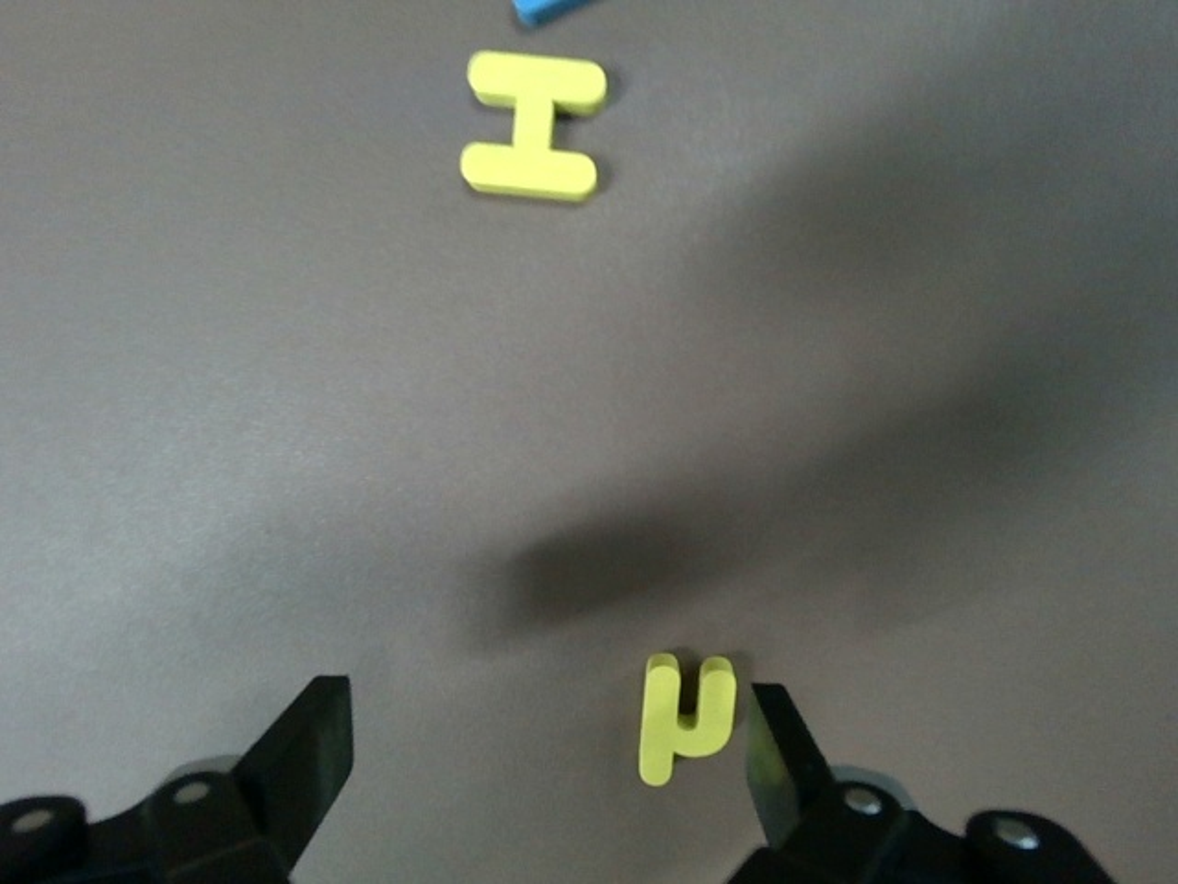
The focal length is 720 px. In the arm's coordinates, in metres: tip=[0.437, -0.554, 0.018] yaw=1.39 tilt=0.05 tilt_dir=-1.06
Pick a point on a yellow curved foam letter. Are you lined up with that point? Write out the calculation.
Yellow curved foam letter: at (672, 735)
Going straight down, the gripper lands at: (560, 670)
Offset right in the image: about 0.030 m
Offset up in the image: about -0.014 m
Image right, in the arm's axes = (cos(yaw), sin(yaw)) = (cos(1.39), sin(1.39)) = (0.180, 0.984)
Image up, in the arm's axes = (-sin(yaw), cos(yaw)) = (-0.984, 0.180)
Move = offset right * image right + offset up * image up = 0.030 * (0.180, 0.984) + (-0.014) * (-0.984, 0.180) = (0.019, 0.027) m
Target = tip + move = (0.437, -0.554) + (0.019, 0.027) = (0.456, -0.527) m
Length of the move = sqrt(0.019^2 + 0.027^2) = 0.033 m
Lined up (within 0.02 m)? 0.033 >= 0.02, so no
